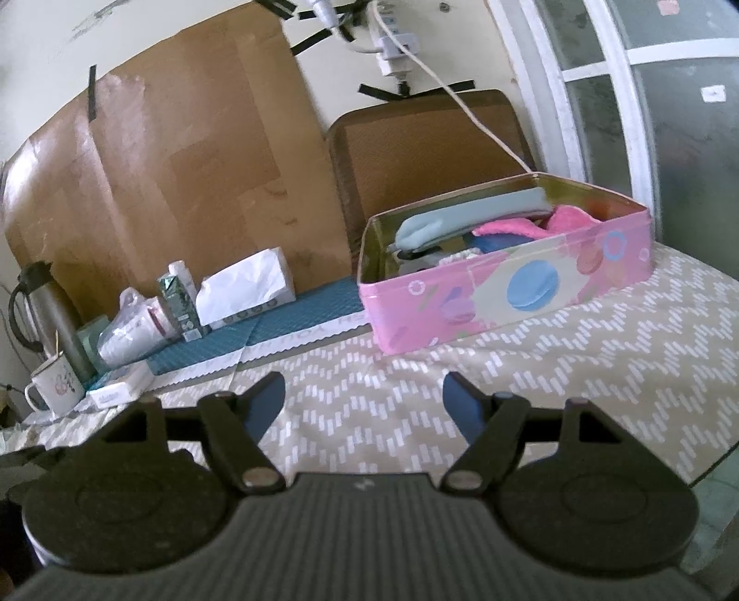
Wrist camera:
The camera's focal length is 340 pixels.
<question>Give the pixel coordinates of a pink tin.</question>
<answer>column 508, row 287</answer>
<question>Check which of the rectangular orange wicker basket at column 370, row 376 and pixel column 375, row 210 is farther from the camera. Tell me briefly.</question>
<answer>I can't see the rectangular orange wicker basket here.</answer>
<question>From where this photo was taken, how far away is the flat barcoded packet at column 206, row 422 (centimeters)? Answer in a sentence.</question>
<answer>I can't tell, because I don't see any flat barcoded packet.</answer>
